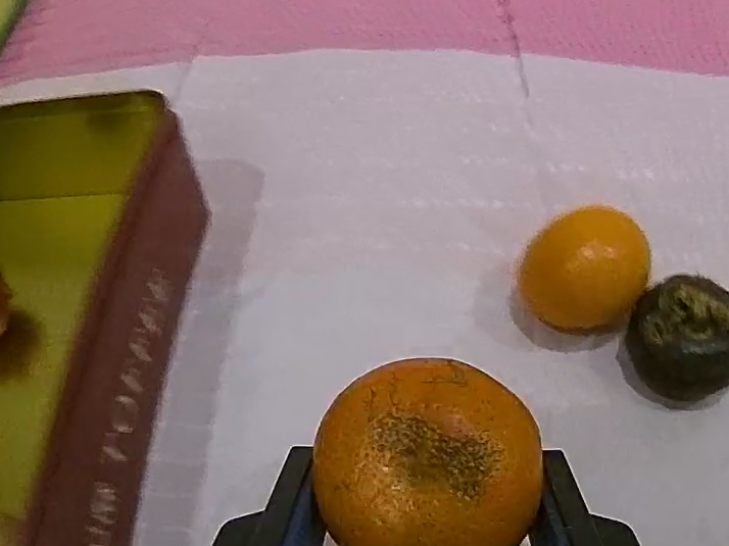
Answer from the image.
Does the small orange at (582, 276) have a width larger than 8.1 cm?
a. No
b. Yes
a
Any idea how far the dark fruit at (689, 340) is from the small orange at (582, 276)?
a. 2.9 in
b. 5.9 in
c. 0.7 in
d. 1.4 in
d
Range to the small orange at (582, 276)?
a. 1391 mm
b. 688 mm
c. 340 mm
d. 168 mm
d
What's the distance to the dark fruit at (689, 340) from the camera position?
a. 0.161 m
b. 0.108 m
a
